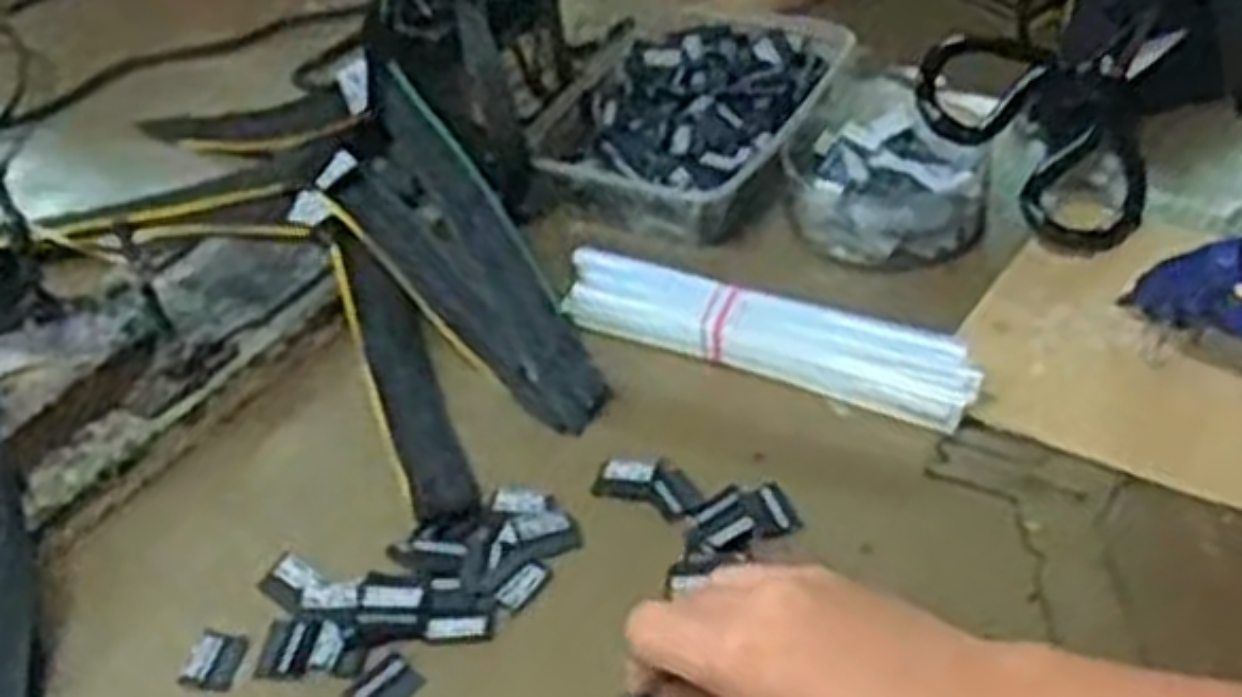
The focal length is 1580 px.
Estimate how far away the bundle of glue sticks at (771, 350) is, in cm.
66.8
